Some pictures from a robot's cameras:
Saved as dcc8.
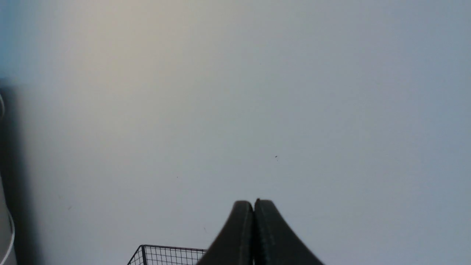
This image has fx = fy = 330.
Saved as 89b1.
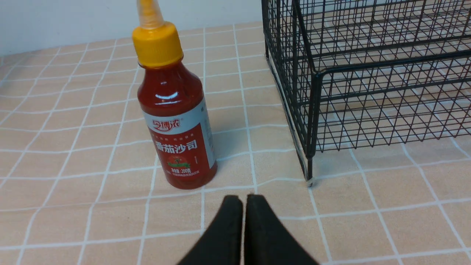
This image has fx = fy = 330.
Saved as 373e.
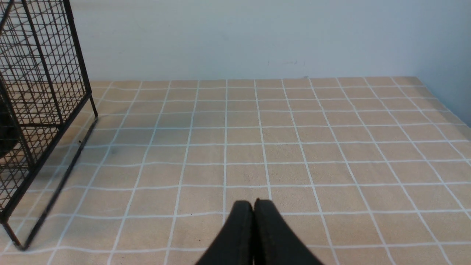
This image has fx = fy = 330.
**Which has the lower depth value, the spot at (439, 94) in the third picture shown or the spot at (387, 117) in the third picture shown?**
The spot at (387, 117) in the third picture shown.

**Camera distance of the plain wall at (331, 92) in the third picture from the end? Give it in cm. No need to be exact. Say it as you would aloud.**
Fifty-three centimetres.

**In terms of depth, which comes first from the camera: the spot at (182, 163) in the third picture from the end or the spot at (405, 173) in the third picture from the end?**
The spot at (405, 173) in the third picture from the end.

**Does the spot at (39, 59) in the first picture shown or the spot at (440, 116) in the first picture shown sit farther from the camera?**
The spot at (39, 59) in the first picture shown.

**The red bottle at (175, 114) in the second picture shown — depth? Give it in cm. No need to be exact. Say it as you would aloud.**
Twenty-five centimetres.

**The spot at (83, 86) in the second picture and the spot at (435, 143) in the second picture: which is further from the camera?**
The spot at (83, 86) in the second picture.

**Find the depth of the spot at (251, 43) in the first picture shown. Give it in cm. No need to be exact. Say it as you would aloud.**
Fifty-five centimetres.

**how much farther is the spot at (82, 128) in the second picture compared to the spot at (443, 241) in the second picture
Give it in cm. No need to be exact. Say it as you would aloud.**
Fourteen centimetres.

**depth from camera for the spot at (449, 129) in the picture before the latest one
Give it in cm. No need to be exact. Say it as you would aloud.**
Thirty-three centimetres.

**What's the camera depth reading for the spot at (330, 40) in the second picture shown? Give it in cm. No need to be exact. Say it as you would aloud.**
Forty-eight centimetres.

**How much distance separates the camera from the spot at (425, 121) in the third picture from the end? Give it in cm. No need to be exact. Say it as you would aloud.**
Fifty centimetres.

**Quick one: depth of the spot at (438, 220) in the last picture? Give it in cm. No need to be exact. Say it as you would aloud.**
Thirty-three centimetres.

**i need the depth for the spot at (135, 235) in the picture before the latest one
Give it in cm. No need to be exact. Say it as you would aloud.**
Twenty-seven centimetres.

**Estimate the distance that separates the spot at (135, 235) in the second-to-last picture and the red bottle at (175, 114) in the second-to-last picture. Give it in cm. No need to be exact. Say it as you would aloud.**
Eleven centimetres.

